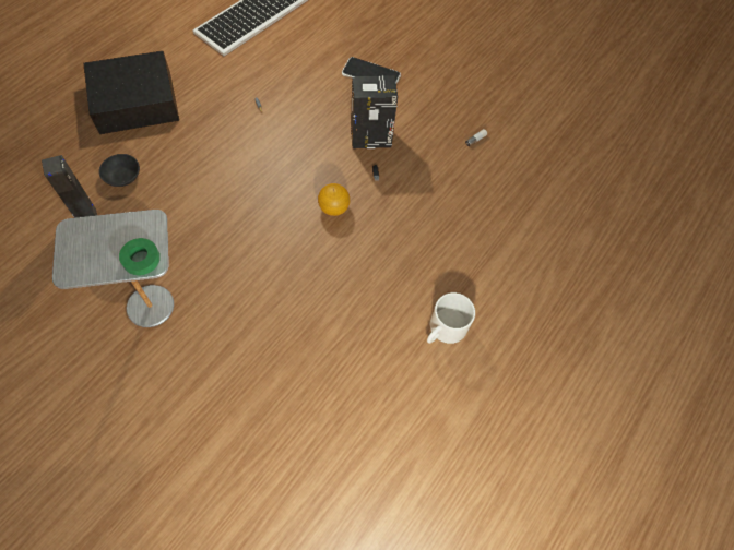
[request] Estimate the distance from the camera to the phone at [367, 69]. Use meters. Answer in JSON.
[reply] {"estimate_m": 1.71}
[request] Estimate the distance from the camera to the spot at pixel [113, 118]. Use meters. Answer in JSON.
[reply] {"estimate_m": 1.53}
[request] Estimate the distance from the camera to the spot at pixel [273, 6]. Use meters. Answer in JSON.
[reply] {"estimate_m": 1.80}
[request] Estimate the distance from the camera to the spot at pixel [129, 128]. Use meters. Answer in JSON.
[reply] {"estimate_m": 1.58}
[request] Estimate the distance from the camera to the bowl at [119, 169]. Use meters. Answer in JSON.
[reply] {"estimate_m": 1.52}
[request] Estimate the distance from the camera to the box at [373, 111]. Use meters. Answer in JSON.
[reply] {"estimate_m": 1.47}
